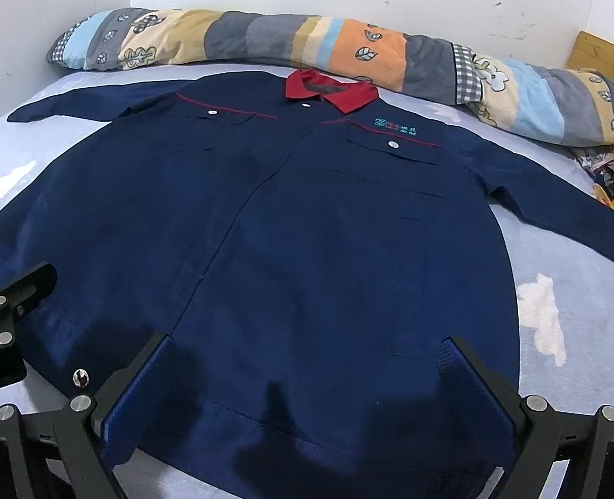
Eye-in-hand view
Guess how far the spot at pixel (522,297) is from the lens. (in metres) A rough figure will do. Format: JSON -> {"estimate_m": 0.24}
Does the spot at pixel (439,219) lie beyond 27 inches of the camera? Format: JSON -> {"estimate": false}
